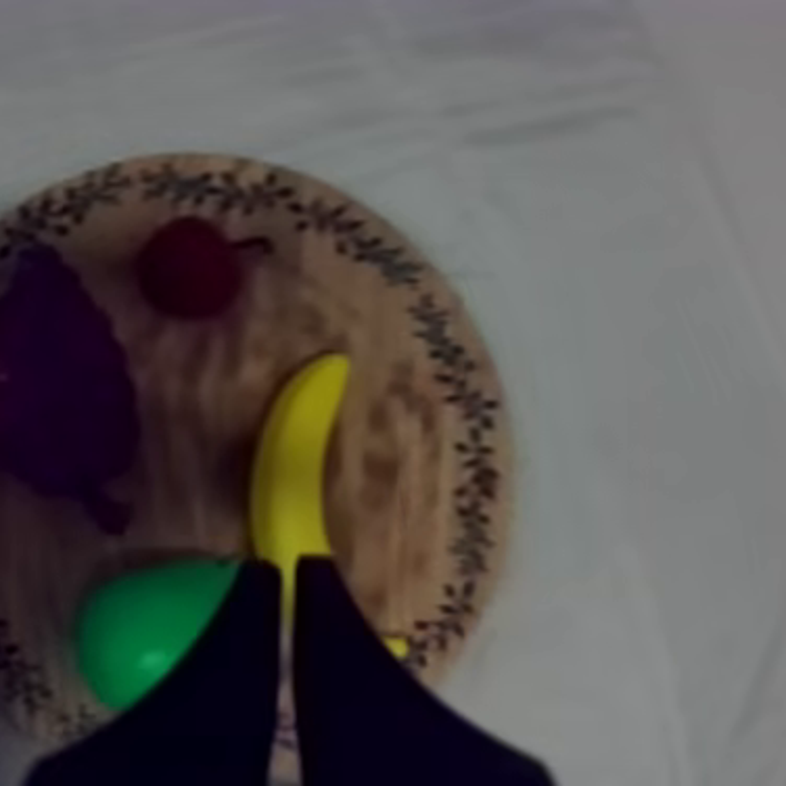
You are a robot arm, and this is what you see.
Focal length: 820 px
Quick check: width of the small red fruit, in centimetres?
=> 4.6
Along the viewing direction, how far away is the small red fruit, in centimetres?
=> 35.6
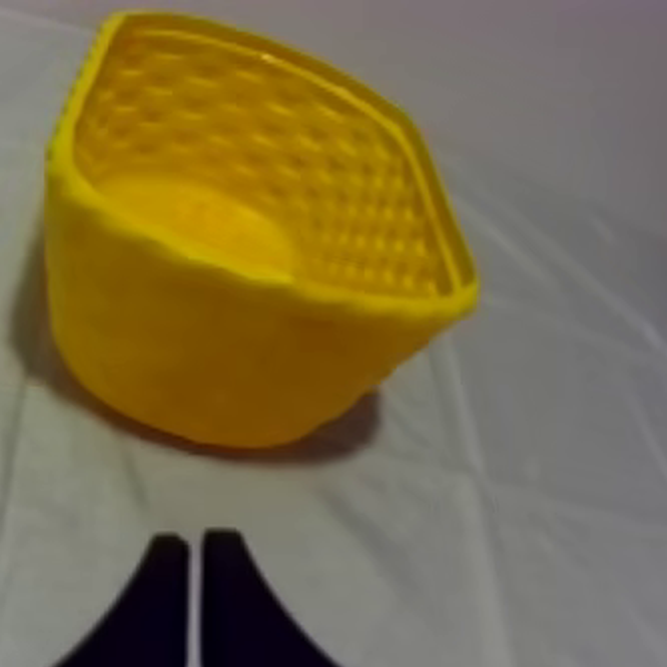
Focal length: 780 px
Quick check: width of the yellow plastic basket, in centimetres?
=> 14.8
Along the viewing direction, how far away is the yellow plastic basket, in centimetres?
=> 25.0
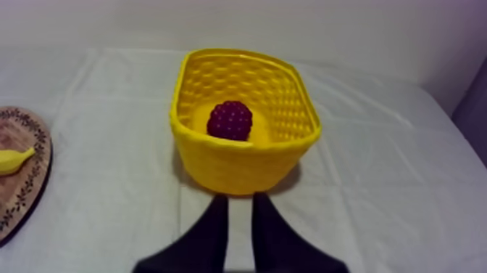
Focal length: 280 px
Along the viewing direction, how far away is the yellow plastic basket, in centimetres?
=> 29.6
